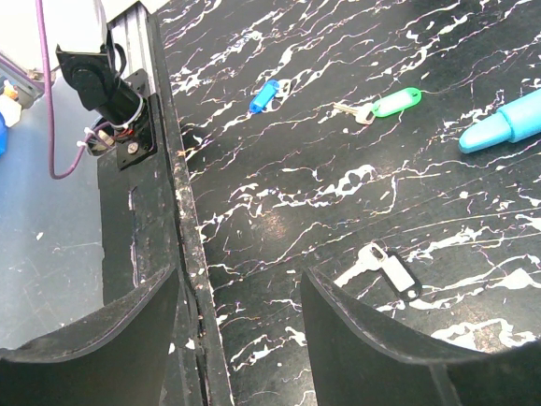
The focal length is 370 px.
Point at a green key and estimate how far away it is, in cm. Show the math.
Position in the image: (394, 103)
Endpoints: (373, 112), (421, 92)
Apparent size = √((421 - 373)² + (112 - 92)²) = 52 px
Real size ≈ 5.0 cm
Distance from the camera = focal length · real size / apparent size = 370 · 5.0 / 52 = 35.6 cm
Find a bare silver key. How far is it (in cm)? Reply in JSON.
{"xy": [363, 114], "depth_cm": 38.9}
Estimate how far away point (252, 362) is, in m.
0.342
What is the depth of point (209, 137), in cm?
48.8
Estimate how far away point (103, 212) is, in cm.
53.1
